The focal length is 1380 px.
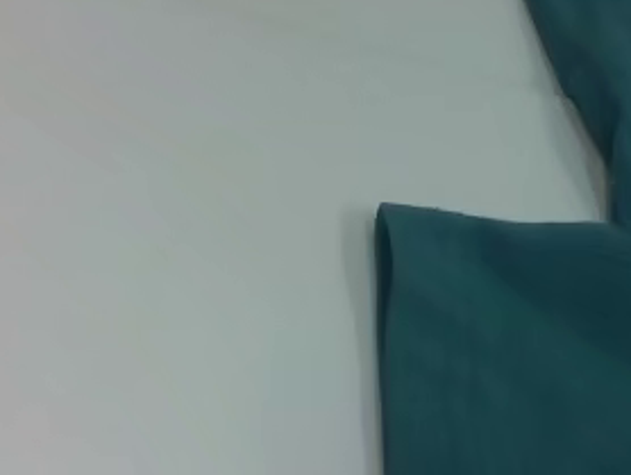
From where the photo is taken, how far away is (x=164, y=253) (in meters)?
0.292

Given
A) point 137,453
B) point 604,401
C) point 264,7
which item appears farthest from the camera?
point 264,7

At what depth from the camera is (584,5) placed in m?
0.446

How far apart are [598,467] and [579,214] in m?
0.093

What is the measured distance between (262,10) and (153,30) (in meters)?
0.038

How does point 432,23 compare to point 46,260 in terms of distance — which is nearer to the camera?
point 46,260

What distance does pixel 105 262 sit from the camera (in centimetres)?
28.4

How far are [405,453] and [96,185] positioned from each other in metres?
0.089

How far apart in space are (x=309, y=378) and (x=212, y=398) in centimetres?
2.3

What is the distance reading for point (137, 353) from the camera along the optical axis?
268 mm

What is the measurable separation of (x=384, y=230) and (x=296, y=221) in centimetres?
2.1

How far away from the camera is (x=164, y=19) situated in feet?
1.176

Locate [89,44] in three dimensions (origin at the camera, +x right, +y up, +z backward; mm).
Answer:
(-54, 46, -339)

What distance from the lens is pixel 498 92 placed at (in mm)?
392

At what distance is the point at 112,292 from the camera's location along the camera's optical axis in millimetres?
278

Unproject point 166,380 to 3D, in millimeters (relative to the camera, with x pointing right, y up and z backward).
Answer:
(-28, -27, -265)

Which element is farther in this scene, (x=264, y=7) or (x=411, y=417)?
(x=264, y=7)

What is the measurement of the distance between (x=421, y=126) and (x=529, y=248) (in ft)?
0.170

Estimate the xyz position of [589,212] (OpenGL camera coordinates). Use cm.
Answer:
(7.2, 0.7, -36.2)

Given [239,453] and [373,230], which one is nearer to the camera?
[239,453]

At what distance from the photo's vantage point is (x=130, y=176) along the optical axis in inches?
12.09

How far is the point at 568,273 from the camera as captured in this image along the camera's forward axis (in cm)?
32.9

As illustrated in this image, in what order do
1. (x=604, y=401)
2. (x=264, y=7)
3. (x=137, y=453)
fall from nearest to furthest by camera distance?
1. (x=137, y=453)
2. (x=604, y=401)
3. (x=264, y=7)
